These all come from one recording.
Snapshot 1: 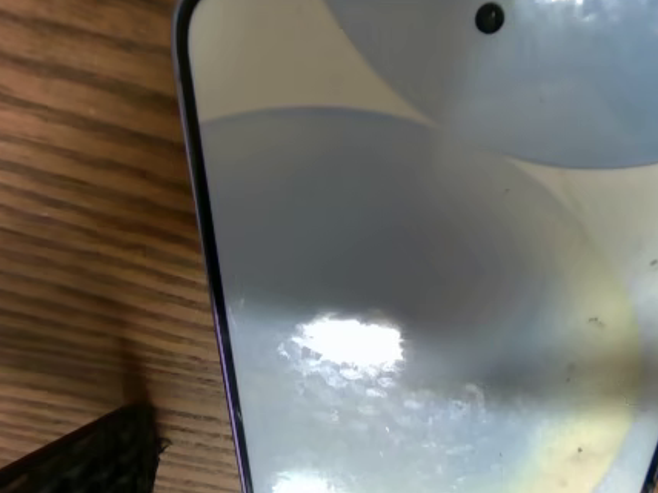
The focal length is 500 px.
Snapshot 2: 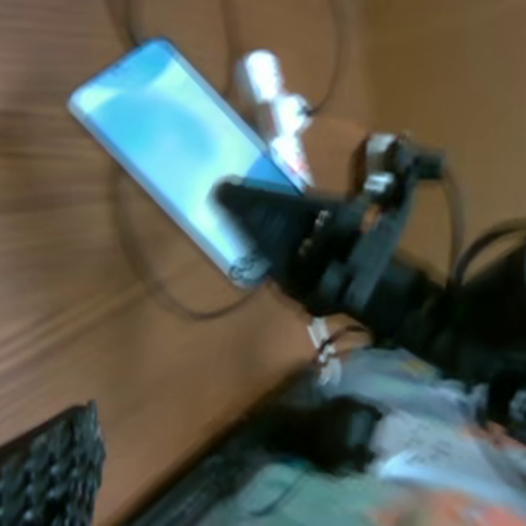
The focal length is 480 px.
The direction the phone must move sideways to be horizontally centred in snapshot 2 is right.
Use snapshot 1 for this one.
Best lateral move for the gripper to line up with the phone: right.
